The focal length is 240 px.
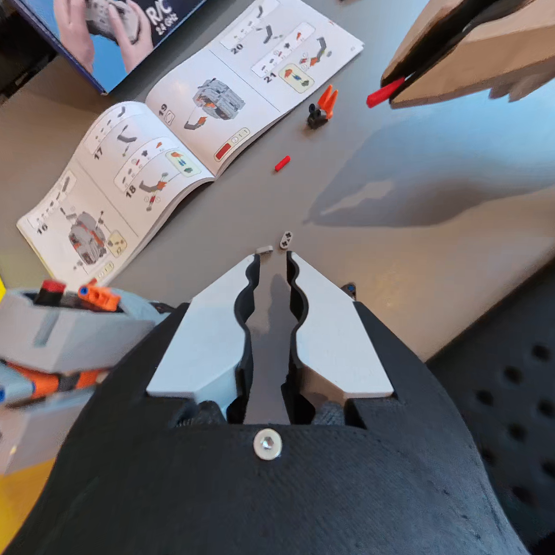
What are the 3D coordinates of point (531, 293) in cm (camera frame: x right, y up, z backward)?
(16.5, -1.1, -15.8)

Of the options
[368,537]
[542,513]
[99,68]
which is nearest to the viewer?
[368,537]

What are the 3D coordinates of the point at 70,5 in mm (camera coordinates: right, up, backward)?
(-165, 217, -190)

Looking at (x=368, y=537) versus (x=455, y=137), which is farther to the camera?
(x=455, y=137)

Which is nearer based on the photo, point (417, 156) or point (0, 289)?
point (417, 156)

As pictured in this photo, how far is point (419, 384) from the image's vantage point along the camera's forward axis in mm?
66

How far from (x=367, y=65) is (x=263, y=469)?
29.8 cm

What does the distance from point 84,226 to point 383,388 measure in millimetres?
285

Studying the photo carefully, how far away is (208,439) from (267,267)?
0.16 m

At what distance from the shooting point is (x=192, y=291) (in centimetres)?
20.9

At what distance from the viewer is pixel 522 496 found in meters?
0.14

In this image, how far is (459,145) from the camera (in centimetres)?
19.5

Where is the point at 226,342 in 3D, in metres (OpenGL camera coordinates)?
(-0.017, -0.021, -0.078)

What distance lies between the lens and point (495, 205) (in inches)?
7.22

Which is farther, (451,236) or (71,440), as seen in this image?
(451,236)

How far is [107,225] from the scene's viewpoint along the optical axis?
22.5 centimetres

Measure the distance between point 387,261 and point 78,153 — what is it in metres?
0.31

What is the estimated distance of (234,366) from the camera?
7.0 cm

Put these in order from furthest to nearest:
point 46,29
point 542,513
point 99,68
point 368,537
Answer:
point 99,68, point 46,29, point 542,513, point 368,537

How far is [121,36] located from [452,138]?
301 mm

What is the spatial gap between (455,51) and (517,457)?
20.4 centimetres

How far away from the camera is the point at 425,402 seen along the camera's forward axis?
6.2cm

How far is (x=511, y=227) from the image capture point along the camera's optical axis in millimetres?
179
